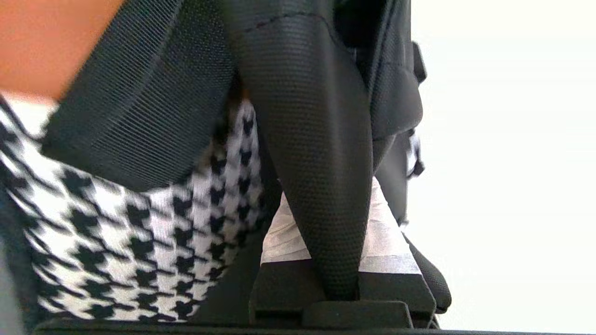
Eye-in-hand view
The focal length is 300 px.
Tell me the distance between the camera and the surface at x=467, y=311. In camera coordinates, the surface at x=467, y=311 has a depth of 15.7 inches.
